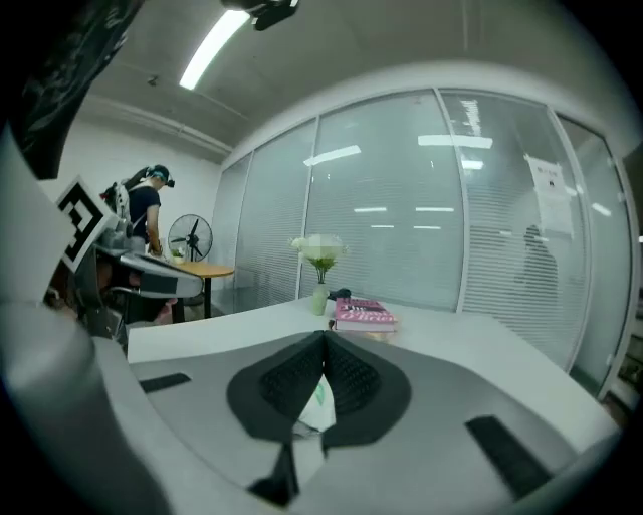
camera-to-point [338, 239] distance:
0.54 m.
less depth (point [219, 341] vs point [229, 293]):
Point [219, 341].
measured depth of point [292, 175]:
1.34 m.
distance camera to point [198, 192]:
2.17 m.
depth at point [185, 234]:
1.90 m.
